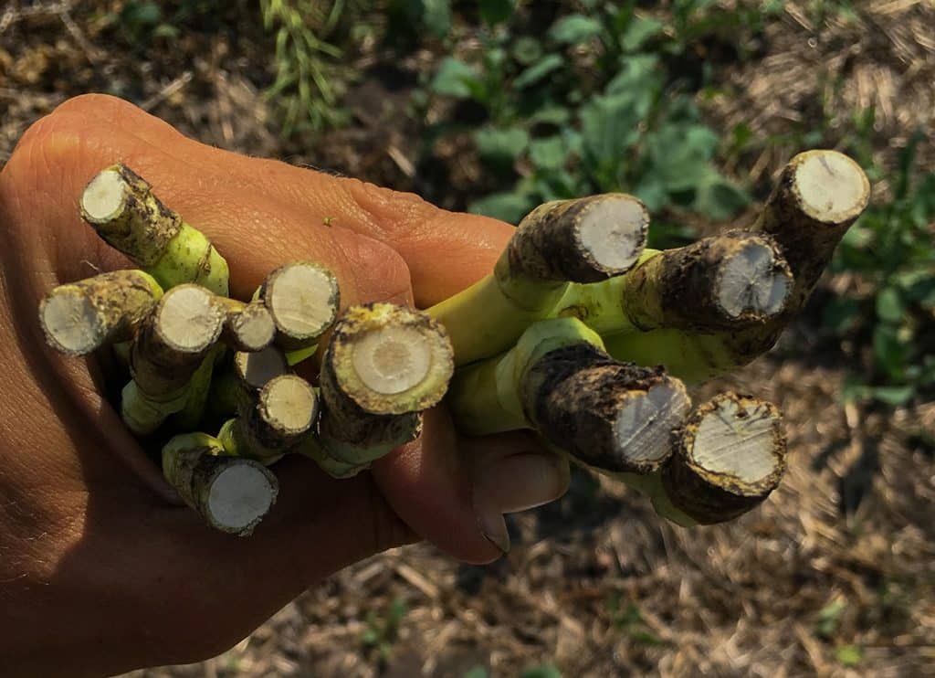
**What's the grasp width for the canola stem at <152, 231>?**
0.01 metres.

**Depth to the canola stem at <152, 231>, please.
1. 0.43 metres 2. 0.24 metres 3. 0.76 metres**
2. 0.24 metres

